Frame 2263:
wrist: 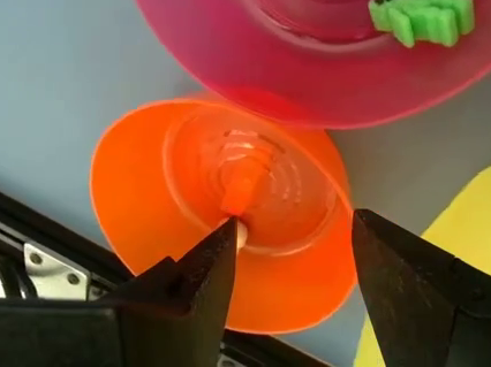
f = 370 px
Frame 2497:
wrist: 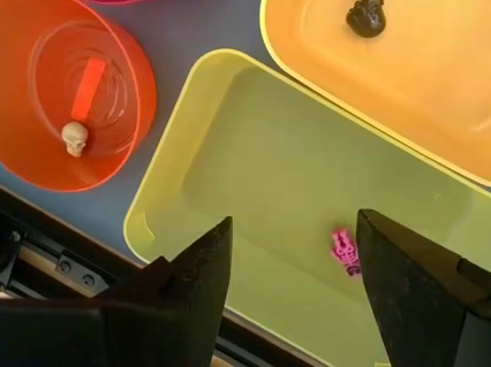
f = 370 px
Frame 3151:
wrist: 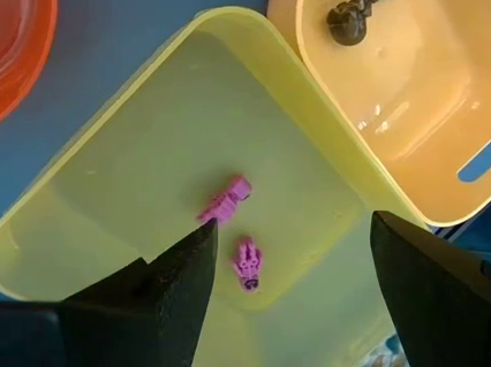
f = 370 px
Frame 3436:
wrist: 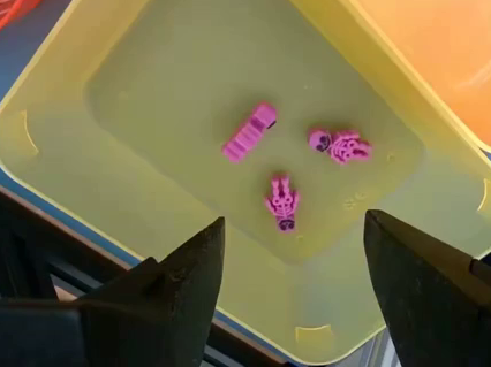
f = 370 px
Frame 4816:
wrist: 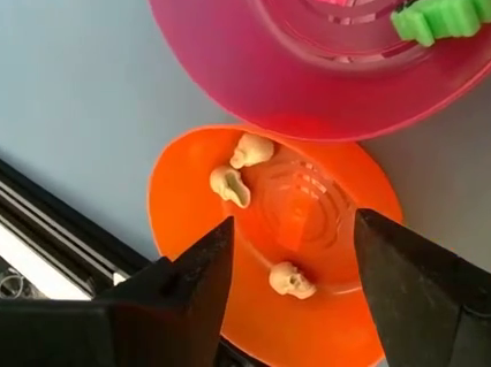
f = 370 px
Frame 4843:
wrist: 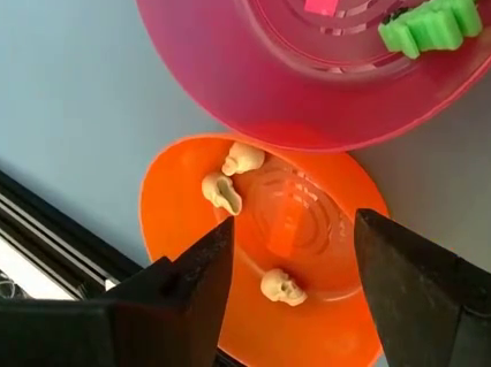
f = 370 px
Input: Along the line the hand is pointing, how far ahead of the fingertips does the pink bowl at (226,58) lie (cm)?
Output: 5.5
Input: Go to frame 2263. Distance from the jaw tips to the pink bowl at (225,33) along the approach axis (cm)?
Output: 4.9
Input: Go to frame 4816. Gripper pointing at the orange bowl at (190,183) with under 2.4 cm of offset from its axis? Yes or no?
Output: No.
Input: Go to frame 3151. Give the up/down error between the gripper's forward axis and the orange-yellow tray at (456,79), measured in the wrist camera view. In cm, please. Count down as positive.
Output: -2.6
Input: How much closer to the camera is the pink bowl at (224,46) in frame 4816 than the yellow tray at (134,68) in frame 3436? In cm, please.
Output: 4.6
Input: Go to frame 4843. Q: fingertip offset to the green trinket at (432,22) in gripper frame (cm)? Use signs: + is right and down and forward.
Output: [+3.8, -5.7, +0.8]
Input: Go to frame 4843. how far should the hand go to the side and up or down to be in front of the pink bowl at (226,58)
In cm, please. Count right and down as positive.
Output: [-2.0, -4.4]
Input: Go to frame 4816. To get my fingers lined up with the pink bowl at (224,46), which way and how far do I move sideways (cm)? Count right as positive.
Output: -2.1
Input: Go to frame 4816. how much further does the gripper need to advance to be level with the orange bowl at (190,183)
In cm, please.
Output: 7.3
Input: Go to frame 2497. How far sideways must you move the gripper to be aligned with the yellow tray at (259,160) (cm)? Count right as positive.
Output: -0.5
